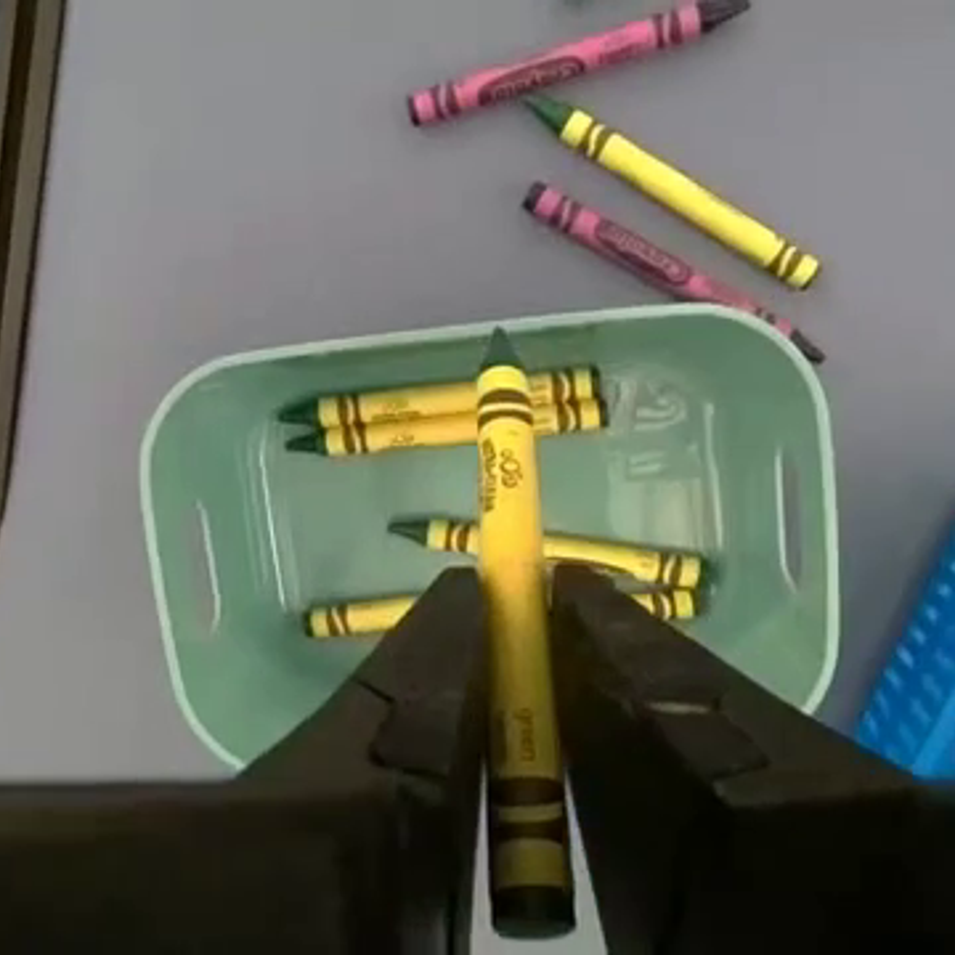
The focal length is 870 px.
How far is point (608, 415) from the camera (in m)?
0.245
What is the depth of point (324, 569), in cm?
26.2
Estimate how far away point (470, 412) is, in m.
0.244
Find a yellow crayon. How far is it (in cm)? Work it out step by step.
Location: (685, 197)
Opposite edges: (526, 97), (813, 278)
Size in the image = sqrt((813 - 526)^2 + (278 - 97)^2) = 339 px
Physical size ≈ 9.0 cm
Distance from the camera = focal length * physical size / size in the image = 870 * 9.0 / 339 = 23.1 cm
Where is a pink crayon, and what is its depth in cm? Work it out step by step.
Location: (614, 242)
Opposite edges: (526, 194), (823, 359)
Size in the image = sqrt((823 - 526)^2 + (359 - 194)^2) = 340 px
Physical size ≈ 9.2 cm
Distance from the camera = focal length * physical size / size in the image = 870 * 9.2 / 340 = 23.5 cm
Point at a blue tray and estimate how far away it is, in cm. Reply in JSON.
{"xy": [927, 693], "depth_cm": 20.8}
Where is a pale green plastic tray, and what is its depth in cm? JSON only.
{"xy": [704, 473], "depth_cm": 24.5}
